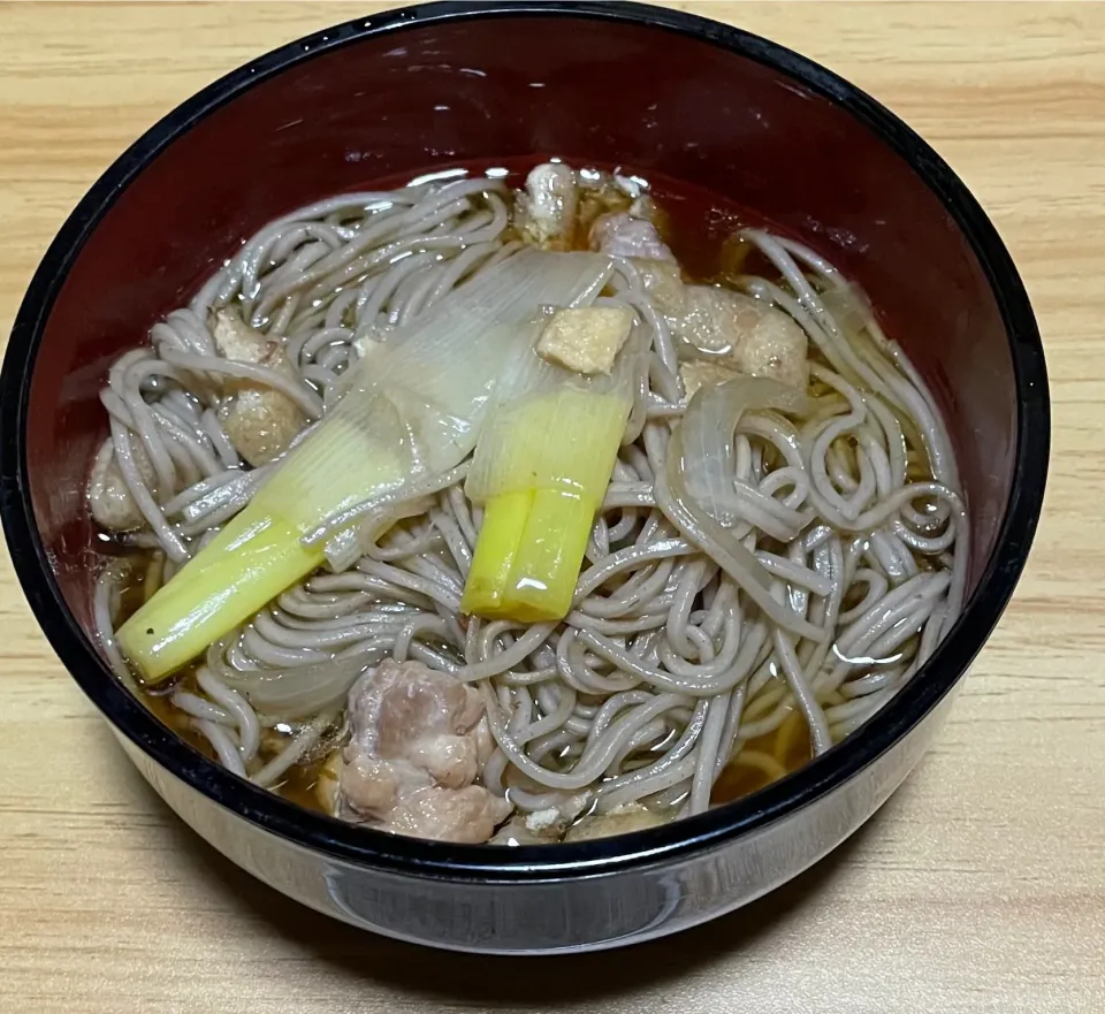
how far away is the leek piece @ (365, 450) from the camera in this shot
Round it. approximately 10 inches
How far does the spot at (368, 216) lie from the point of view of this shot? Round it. approximately 12 inches
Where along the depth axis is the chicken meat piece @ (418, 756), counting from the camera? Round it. approximately 10 inches
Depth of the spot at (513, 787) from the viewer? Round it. approximately 10 inches
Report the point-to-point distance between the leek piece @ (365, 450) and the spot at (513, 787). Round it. approximately 2 inches
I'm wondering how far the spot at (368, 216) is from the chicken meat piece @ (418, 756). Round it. approximately 4 inches
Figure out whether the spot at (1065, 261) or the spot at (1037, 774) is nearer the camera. the spot at (1037, 774)
